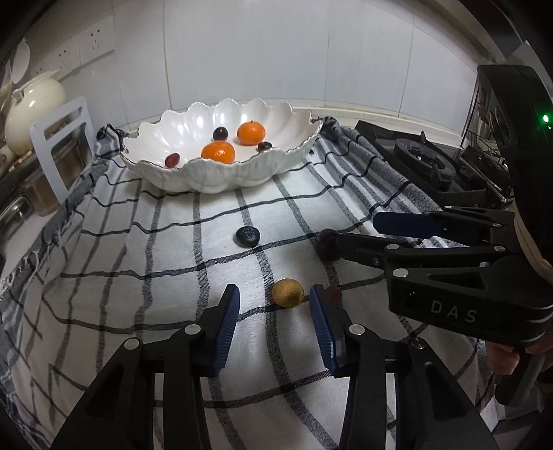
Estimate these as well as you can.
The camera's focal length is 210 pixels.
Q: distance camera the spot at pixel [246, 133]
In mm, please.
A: Close to 310 mm.
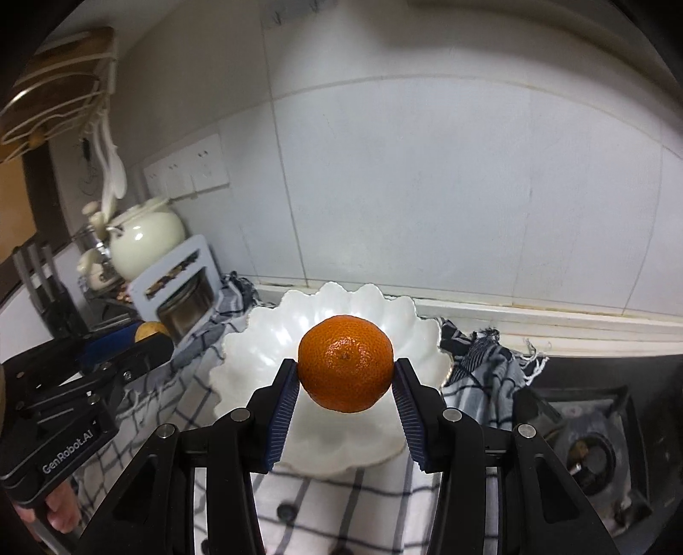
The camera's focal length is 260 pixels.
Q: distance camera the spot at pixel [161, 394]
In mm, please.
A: Close to 325 mm.
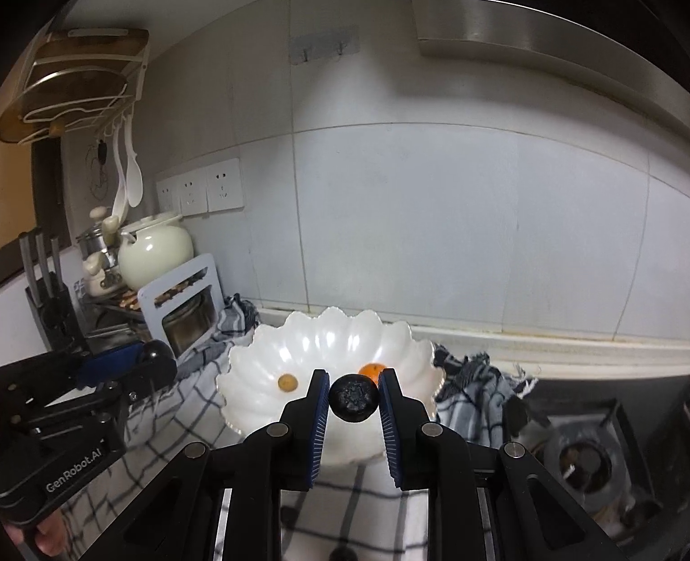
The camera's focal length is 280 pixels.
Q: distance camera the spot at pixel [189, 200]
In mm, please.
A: Close to 485 mm.
